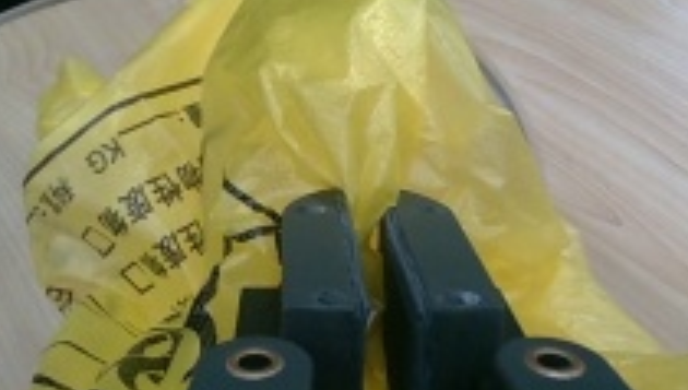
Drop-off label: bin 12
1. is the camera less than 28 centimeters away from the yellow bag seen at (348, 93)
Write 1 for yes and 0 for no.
1
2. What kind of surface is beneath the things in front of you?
A light wood-grain surface, like a tabletop.
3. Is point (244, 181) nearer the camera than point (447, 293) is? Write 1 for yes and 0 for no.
0
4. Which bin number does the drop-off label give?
Bin 12.
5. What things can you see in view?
I can see a crumpled yellow plastic bag with black printing, my dark gripper fingers and a pale wood-grain surface.
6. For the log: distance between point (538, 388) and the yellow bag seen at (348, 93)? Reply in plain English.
Approximately 6.0 centimeters.
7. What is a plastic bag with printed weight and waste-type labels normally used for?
Collecting and disposing of waste.
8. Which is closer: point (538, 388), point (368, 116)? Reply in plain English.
It's point (538, 388).
